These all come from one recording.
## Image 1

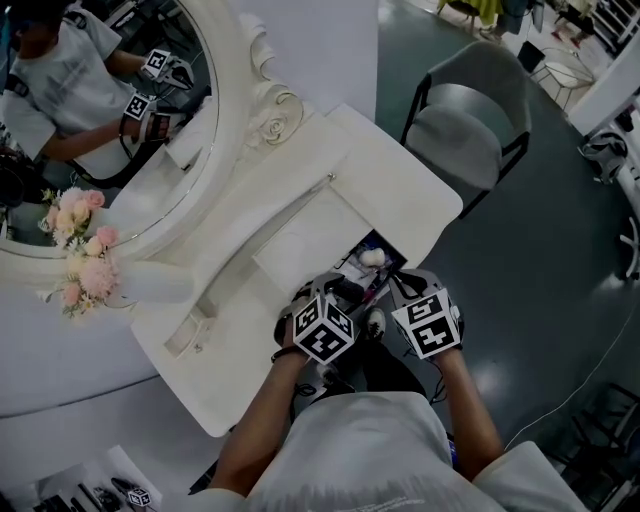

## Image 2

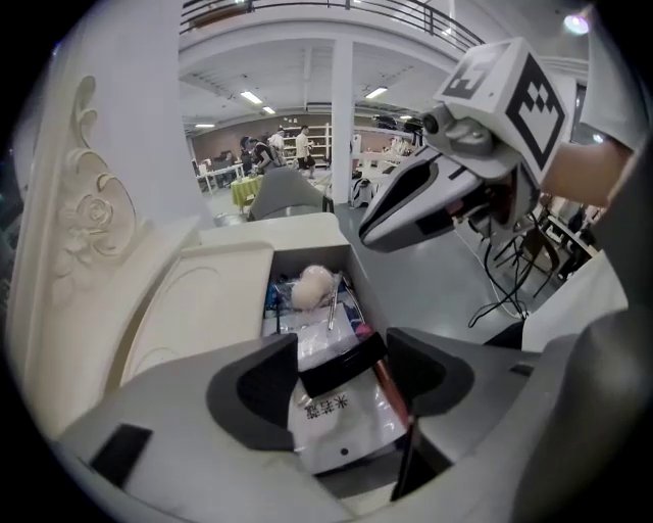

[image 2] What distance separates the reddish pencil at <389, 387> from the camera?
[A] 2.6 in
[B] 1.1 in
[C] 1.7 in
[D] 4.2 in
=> [D]
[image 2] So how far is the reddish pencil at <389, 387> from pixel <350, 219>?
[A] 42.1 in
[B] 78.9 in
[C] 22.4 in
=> [B]
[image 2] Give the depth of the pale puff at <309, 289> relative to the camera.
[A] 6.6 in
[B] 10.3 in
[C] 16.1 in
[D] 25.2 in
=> [A]
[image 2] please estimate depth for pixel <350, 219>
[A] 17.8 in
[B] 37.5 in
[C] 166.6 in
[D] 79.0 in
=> [D]
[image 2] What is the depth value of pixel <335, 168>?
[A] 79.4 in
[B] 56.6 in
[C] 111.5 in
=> [A]
